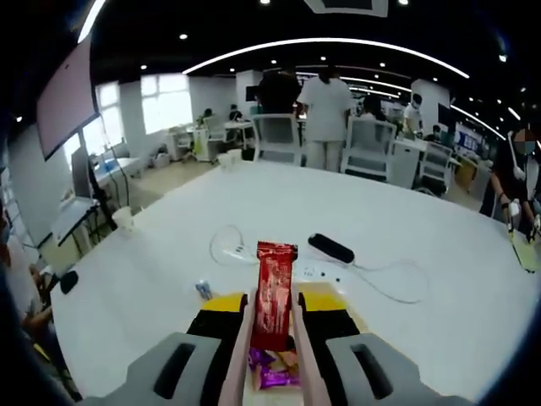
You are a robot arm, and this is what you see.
- viewer distance to pixel <266, 231> (cm): 47
- viewer distance to pixel <122, 227> (cm): 42
- viewer distance to pixel <187, 123> (cm): 445
- viewer distance to pixel <328, 117> (cm): 137
- viewer distance to pixel <356, 74> (cm): 411
- viewer distance to pixel <181, 216> (cm): 54
- distance camera to pixel <396, 145> (cm): 189
